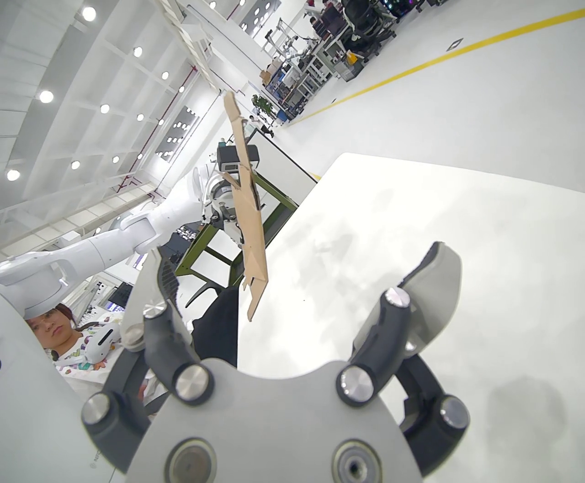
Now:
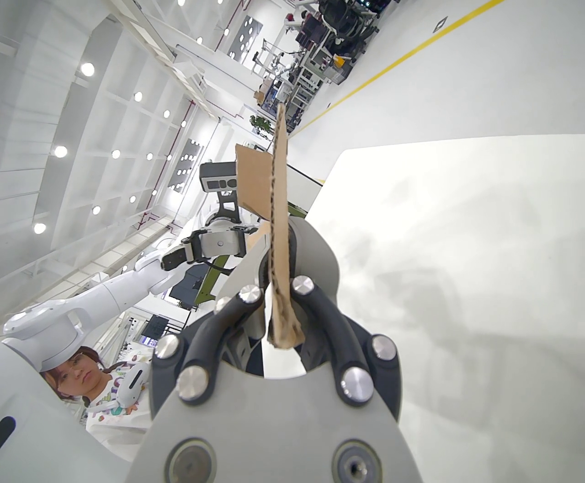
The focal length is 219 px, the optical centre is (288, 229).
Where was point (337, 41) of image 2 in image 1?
[353, 37]
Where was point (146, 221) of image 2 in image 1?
[127, 184]
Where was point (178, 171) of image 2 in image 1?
[168, 138]
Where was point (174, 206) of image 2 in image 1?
[159, 175]
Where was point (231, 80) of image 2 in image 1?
[239, 54]
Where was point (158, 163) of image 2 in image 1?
[148, 126]
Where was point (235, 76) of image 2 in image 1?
[243, 49]
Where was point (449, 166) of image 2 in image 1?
[435, 185]
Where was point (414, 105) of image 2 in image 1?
[415, 118]
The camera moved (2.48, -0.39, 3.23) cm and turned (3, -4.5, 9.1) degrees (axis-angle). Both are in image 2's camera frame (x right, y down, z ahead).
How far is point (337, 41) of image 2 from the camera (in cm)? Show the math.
In image 1: (353, 37)
Lens distortion: too large to triangulate
Estimated depth ≈ 331.5 cm
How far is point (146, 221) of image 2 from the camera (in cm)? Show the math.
In image 1: (127, 184)
Lens distortion: small
With the camera's turn undone = (127, 184) rotated by (-3, 4.5, -9.1) degrees = (149, 221)
Disparity in x = 149 − 146 = 3 px, too small to triangulate
Estimated depth ≈ 637.0 cm
